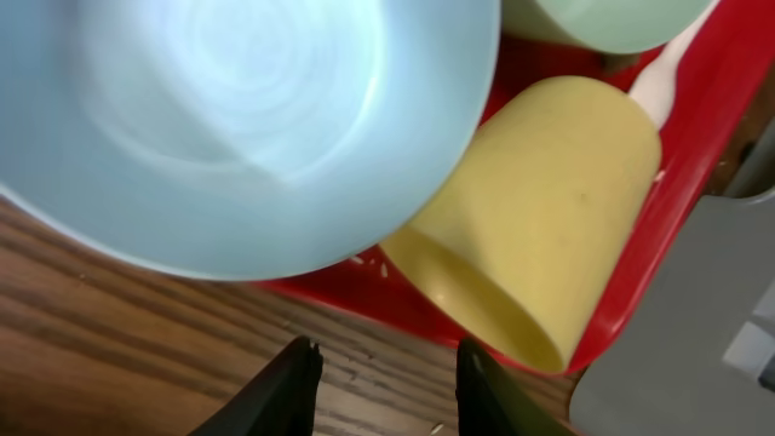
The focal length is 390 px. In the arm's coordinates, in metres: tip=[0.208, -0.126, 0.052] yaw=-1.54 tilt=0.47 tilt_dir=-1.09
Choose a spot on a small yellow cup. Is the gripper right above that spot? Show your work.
Small yellow cup: pixel (506, 250)
Where the gripper would land: (319, 270)
Gap right in the image ≈ 0.042 m
Gap up in the image ≈ 0.021 m
Image right, in the arm's axes = (cos(yaw), sin(yaw)) = (cos(-1.54), sin(-1.54)) = (0.031, -1.000)
Image up, in the arm's axes = (-sin(yaw), cos(yaw)) = (1.000, 0.031)
Move = gap right * image right + gap up * image up = 0.042 * (0.031, -1.000) + 0.021 * (1.000, 0.031) = (0.022, -0.041) m
Target = tip + move = (0.208, -0.126) + (0.022, -0.041) = (0.230, -0.167) m
Length of the move = sqrt(0.022^2 + (-0.041)^2) = 0.047 m
Lined up (within 0.02 m)? 0.047 >= 0.02, so no
